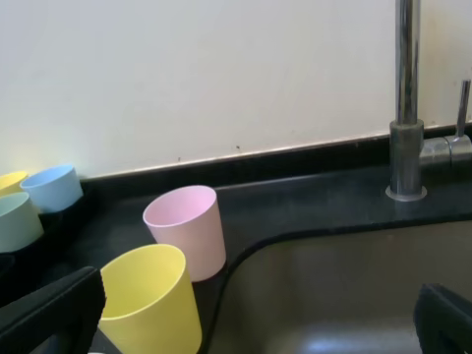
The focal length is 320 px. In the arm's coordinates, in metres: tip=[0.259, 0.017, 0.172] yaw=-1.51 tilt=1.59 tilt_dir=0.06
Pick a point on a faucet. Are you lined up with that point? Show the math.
Faucet: pixel (414, 152)
Going straight down, the gripper lands: below the picture
Error right in the picture ≈ 0.157 m
Error up in the picture ≈ 0.284 m
Picture right, in the arm's axes = (cos(yaw), sin(yaw)) = (cos(-1.51), sin(-1.51)) = (0.061, -0.998)
Picture up, in the arm's axes = (-sin(yaw), cos(yaw)) = (0.998, 0.061)
Move = error right * picture right + error up * picture up = 0.157 * (0.061, -0.998) + 0.284 * (0.998, 0.061) = (0.293, -0.139) m
Goal = tip + move = (0.259, 0.017) + (0.293, -0.139) = (0.552, -0.122) m
Length of the move = sqrt(0.293^2 + (-0.139)^2) = 0.324 m
Lined up (within 0.02 m)? 0.324 >= 0.02, so no
